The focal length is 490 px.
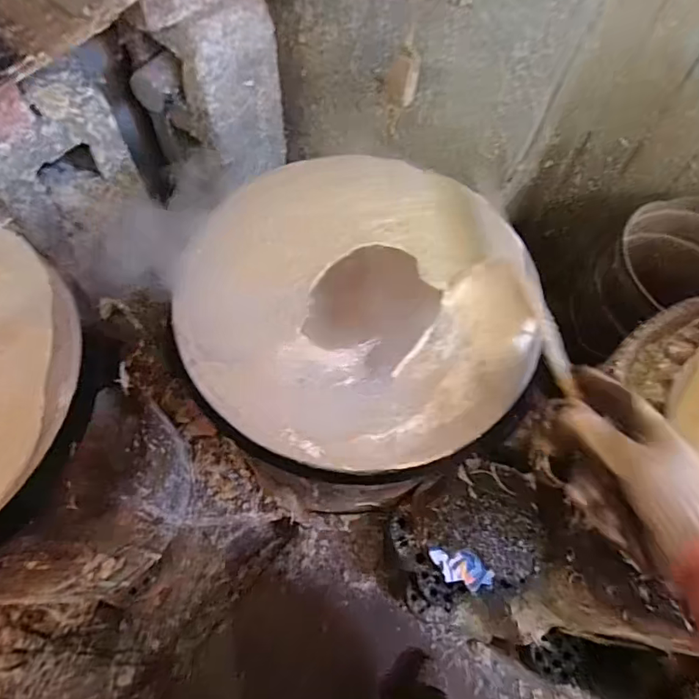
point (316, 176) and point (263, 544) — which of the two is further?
point (263, 544)

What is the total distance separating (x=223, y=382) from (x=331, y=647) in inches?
36.86

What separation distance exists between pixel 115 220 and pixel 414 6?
613 millimetres

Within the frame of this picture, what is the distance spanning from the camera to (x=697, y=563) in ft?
1.02

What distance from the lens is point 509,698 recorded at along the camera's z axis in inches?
42.59

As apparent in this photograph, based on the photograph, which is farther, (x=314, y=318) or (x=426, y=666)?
(x=426, y=666)

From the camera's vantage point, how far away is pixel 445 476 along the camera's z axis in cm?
63.1

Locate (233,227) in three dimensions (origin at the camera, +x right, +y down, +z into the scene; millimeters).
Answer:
(-126, -132, 533)

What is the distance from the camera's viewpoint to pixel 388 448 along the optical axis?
0.45 metres

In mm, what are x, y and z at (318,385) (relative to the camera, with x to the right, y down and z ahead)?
(-29, 34, 458)

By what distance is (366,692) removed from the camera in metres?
1.09

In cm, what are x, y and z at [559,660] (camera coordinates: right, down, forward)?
(36.9, 54.7, 86.0)

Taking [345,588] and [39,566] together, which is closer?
[39,566]

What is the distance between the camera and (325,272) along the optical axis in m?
0.52

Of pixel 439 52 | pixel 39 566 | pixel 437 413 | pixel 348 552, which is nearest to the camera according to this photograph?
pixel 437 413

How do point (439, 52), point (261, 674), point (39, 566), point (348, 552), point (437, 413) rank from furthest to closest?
point (261, 674), point (348, 552), point (439, 52), point (39, 566), point (437, 413)

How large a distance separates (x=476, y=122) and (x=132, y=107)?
721mm

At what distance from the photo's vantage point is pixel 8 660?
76.1 cm

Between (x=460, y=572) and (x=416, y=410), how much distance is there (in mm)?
278

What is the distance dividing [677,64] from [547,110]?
0.19 meters

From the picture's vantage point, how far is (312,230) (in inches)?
21.20

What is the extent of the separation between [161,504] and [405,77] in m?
0.79

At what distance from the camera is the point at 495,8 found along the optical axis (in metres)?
0.74
